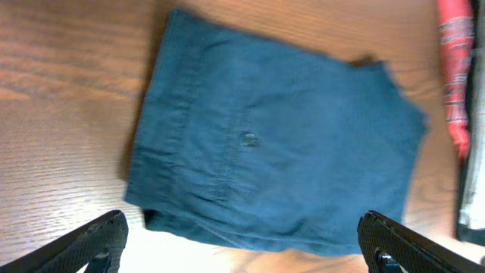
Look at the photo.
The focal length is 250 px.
- width (the navy garment at <280, 133>): 25.6 centimeters.
- the navy garment at <280, 133> depth value: 31.0 centimeters.
